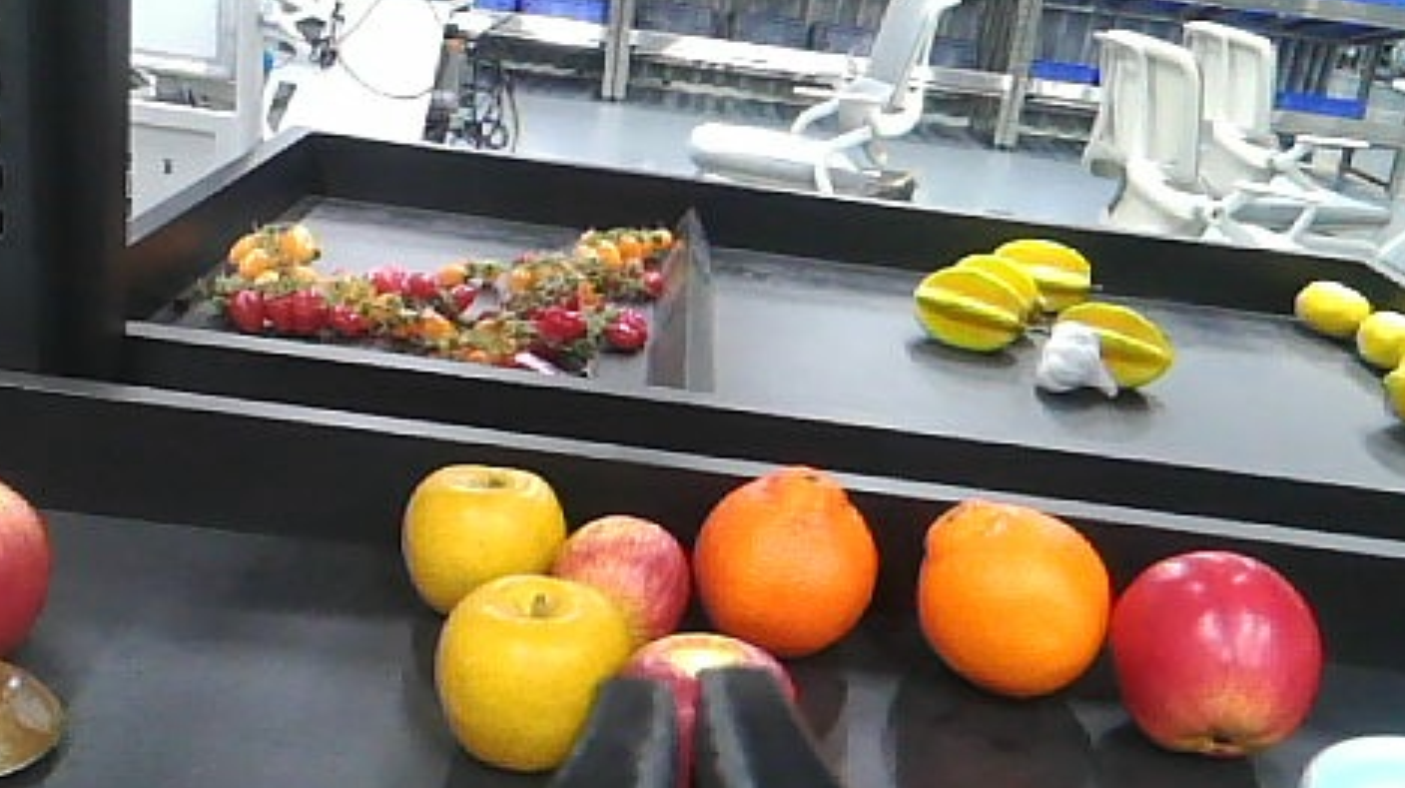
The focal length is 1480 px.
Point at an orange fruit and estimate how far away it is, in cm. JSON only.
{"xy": [783, 552], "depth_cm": 71.1}
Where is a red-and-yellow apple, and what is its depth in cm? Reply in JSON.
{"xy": [630, 555], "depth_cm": 69.8}
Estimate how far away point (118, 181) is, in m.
0.830
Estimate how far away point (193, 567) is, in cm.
75.4
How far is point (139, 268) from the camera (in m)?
1.079
